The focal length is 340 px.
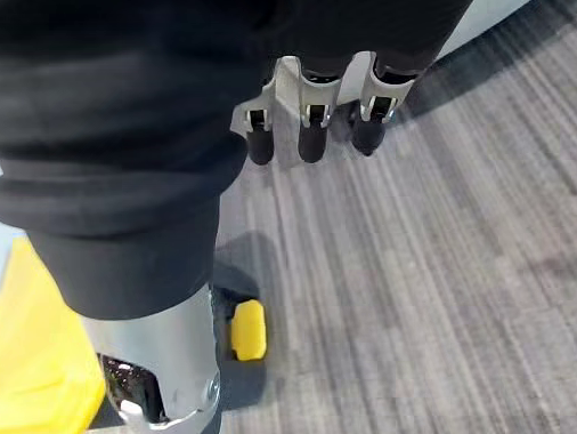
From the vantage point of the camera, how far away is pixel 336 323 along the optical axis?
0.647 m

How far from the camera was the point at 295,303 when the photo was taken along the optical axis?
71.1 centimetres

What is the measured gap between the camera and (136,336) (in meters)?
0.069

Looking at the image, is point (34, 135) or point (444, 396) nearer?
point (34, 135)

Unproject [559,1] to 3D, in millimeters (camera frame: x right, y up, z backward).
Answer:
(476, 379, -649)

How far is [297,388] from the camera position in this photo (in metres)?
0.636

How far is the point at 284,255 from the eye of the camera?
77.5cm

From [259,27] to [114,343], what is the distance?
2.58 inches

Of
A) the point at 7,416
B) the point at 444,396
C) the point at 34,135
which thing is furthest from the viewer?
the point at 444,396

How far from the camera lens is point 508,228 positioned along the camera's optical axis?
56.3cm

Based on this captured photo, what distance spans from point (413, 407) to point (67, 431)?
0.468 meters

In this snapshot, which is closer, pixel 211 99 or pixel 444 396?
pixel 211 99

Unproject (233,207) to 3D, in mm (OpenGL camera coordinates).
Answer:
(-151, 28, -932)

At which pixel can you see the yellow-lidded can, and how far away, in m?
(30, 363), 0.404 m

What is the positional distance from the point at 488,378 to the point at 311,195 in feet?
1.520

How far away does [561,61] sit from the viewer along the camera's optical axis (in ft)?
2.007

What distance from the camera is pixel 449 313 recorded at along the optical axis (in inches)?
22.02

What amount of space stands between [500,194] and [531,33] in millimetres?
312
